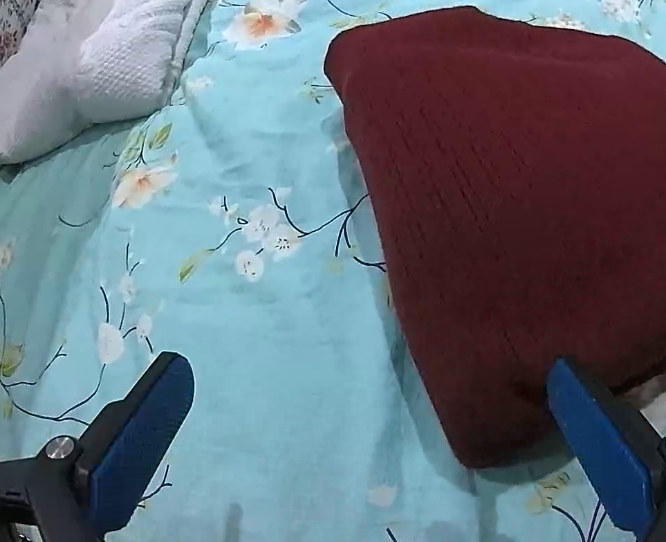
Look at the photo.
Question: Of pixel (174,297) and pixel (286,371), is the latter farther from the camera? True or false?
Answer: False

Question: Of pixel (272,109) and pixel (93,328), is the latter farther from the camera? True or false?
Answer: False

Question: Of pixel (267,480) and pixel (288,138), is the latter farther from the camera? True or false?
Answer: True

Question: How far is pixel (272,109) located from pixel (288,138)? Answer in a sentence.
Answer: The distance is about 0.048 meters.

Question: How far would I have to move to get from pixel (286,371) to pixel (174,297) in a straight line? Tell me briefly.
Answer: Around 0.101 meters, point to point.

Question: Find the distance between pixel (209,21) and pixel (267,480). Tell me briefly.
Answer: Around 0.544 meters.

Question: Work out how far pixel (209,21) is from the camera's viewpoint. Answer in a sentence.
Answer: It's about 0.491 meters away.

